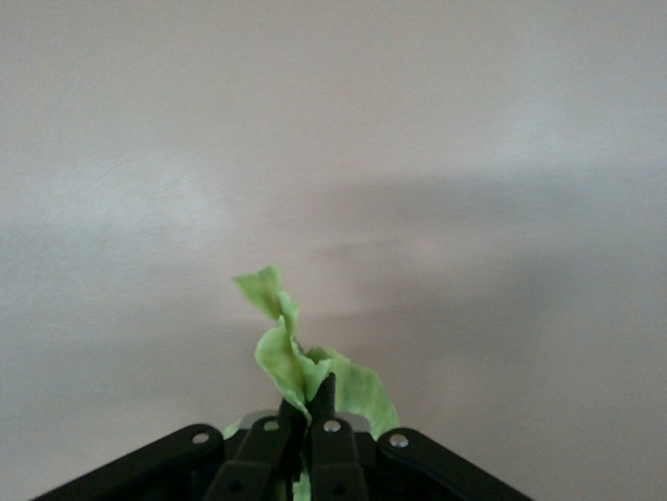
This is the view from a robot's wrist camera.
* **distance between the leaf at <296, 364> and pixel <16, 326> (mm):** 200
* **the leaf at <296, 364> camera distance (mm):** 146
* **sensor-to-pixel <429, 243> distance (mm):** 248
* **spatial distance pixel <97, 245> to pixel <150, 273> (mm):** 34
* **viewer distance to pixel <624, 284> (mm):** 259
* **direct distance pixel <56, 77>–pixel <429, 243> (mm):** 234
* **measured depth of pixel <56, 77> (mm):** 223
